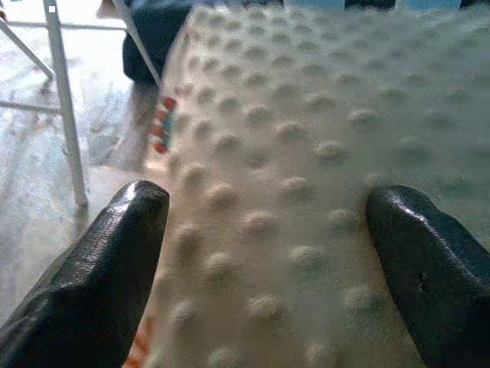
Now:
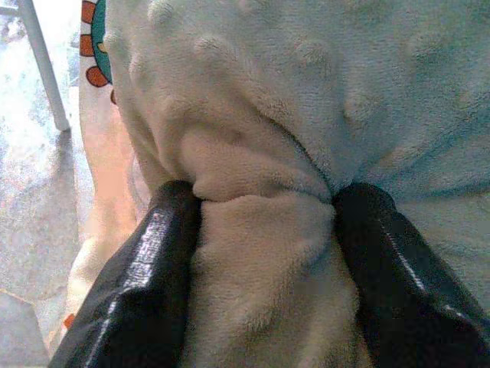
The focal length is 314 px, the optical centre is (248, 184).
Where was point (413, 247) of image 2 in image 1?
on the gripper
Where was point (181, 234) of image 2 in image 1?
on the gripper
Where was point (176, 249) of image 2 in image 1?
on the gripper
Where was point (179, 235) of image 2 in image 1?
on the gripper
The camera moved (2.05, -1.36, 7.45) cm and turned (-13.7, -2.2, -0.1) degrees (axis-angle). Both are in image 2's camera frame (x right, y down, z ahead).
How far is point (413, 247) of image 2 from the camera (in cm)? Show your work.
Same point in image 1: it moves with the camera, so can't triangulate
Depth by eye ≈ 6.6 cm
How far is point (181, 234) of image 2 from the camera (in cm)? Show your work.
Same point in image 1: it moves with the camera, so can't triangulate
Depth by eye ≈ 7.3 cm
